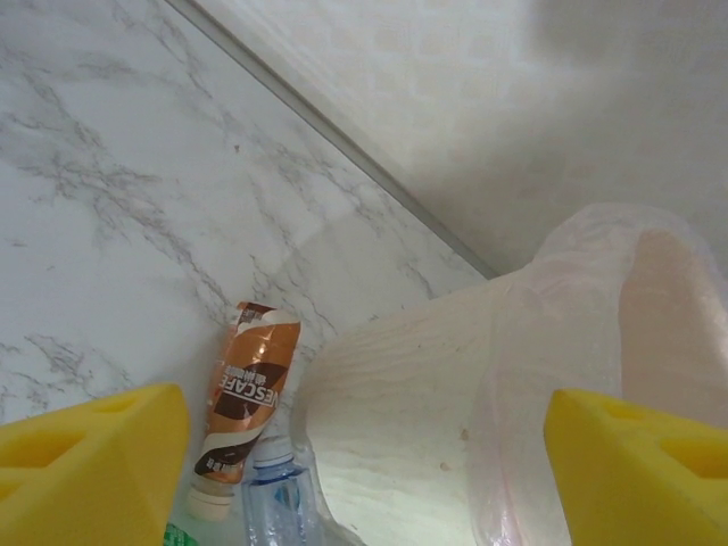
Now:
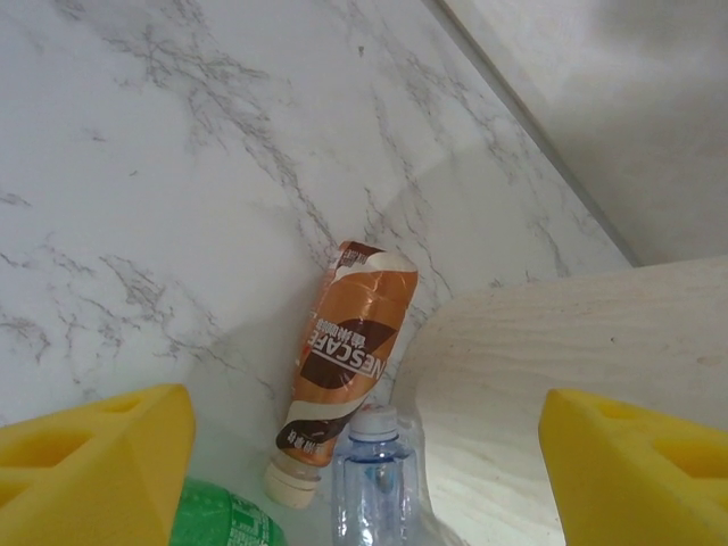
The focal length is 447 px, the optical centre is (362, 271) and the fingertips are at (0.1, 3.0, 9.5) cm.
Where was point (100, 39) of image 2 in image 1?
[16, 168]
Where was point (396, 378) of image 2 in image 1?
[293, 406]
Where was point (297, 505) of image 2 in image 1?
[216, 518]
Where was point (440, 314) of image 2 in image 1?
[326, 350]
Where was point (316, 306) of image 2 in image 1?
[223, 355]
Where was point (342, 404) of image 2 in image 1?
[250, 430]
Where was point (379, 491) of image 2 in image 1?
[279, 506]
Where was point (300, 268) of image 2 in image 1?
[200, 326]
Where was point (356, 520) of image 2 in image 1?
[263, 533]
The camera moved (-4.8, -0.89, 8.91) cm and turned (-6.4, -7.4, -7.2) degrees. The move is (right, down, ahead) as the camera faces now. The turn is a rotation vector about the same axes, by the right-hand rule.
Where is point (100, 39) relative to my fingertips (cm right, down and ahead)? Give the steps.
Match in image 1: (16, 168)
Lens distortion: small
Without the rotation = (16, 168) rotated by (6.4, 7.4, 7.2) degrees = (107, 87)
Disparity in y = 87 - 39 = 48 px
Pixels from centre = 87 - 271 = -184 px
Depth = (focal length * move down - pixels from centre * move ahead) / disparity = (447 * (-0.89) - (-184) * 8.91) / 48 = (-397.83 - (-1639.44)) / 48 = 1241.61 / 48 = 25.9 cm
Right of the camera ≈ -15.4 cm
Down from the camera ≈ -13.7 cm
Offset = (right, down, depth) - fingertips = (-15.4, -13.7, 25.9) - (0.1, 3.0, 9.5) = (-15.5, -16.7, 16.4) cm
Between the fingers? no
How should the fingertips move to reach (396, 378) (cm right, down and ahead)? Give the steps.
Match in image 1: (293, 406)
Lens distortion: small
Without the rotation = (293, 406) rotated by (6.4, 7.4, 7.2) degrees = (340, 346)
Disparity in x = 340 - 396 = -56 px
Pixels from centre = 340 - 362 = -22 px
Depth = (focal length * move right - pixels from centre * move ahead) / disparity = (447 * (-4.8) - (-22) * 8.91) / (-56) = (-2145.6 - (-196.02)) / (-56) = -1949.58 / (-56) = 34.8 cm
Right of the camera = (x - centre x) * depth / focal length = (396 - 362) * 34.8 / 447 = 2.6 cm
Down from the camera = (y - centre y) * depth / focal length = (378 - 271) * 34.8 / 447 = 8.3 cm
Offset = (right, down, depth) - fingertips = (2.6, 8.3, 34.8) - (0.1, 3.0, 9.5) = (2.5, 5.3, 25.3) cm
Between the fingers? no
